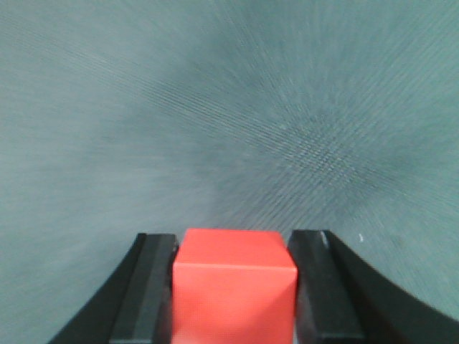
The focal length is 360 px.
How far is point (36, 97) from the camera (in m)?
0.147
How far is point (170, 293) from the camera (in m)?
0.093
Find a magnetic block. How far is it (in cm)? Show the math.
Position in the image: (234, 276)
Edge pixels: (173, 286), (295, 287)
Size in pixels = √((295 − 173)² + (287 − 286)²) = 122 px
True size ≈ 3.3 cm
Distance = focal length × true size ÷ size in pixels = 360 × 3.3 ÷ 122 = 9.7 cm
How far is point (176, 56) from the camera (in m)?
0.144
